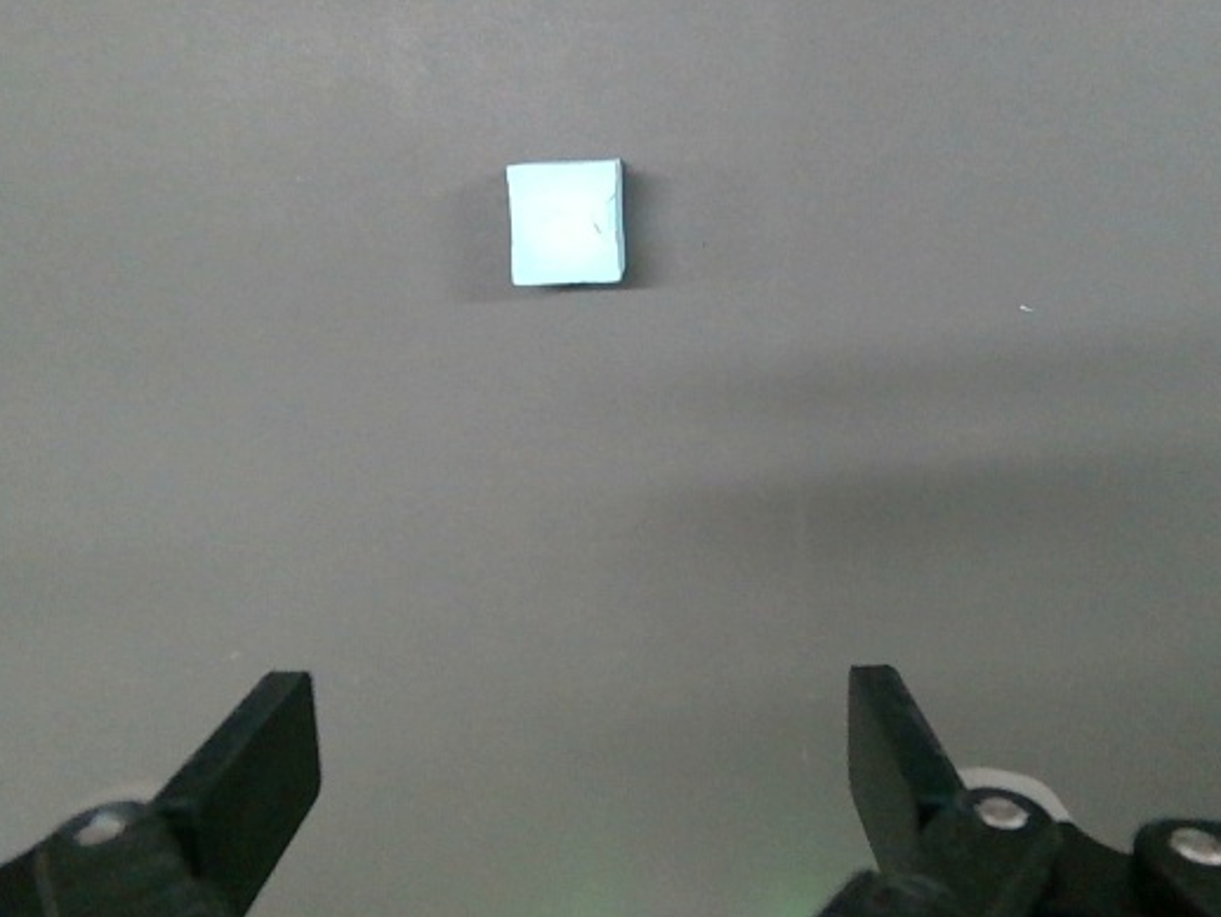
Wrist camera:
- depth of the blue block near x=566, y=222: 48.2 cm
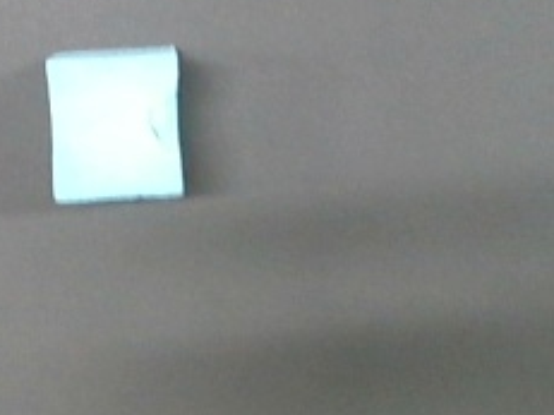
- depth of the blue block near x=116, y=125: 40.8 cm
